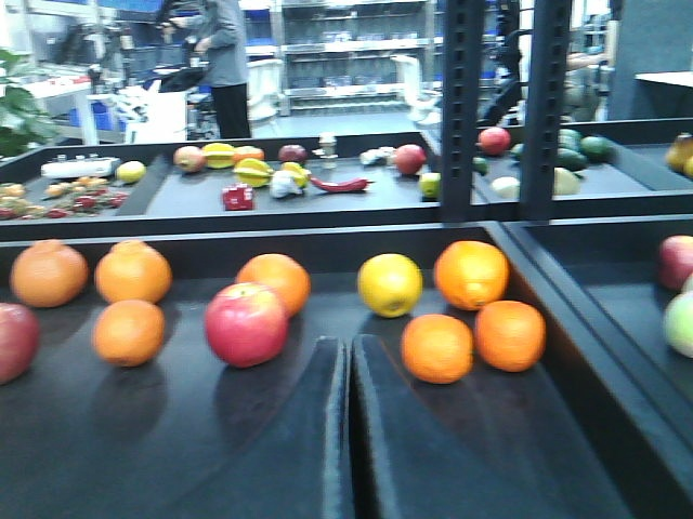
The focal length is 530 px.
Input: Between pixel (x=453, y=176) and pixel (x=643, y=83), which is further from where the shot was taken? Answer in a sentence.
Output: Comparing pixel (x=453, y=176) and pixel (x=643, y=83), the more distant object is pixel (x=643, y=83).
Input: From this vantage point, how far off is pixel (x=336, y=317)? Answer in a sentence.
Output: The distance from the camera to pixel (x=336, y=317) is 729 mm.
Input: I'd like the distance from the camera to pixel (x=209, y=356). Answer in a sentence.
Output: From where the picture was taken, pixel (x=209, y=356) is about 653 mm away.
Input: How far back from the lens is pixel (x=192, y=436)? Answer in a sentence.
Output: Seen from the camera, pixel (x=192, y=436) lies at a depth of 521 mm.
